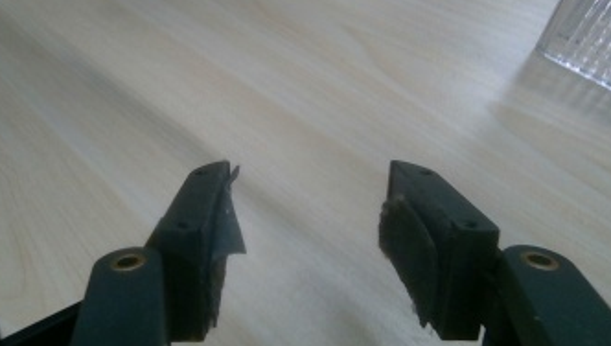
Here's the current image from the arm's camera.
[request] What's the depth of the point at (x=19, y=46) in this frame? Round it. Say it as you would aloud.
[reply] eight inches
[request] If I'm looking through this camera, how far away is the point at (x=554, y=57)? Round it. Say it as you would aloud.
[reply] eight inches
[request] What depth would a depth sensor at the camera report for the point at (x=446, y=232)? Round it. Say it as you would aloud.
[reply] three inches
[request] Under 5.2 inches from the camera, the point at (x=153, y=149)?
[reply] no
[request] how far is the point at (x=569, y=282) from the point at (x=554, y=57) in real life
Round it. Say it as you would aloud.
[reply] seven inches
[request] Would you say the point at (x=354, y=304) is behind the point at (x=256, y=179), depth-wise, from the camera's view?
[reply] no
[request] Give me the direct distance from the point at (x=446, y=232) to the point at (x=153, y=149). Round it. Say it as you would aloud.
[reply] five inches
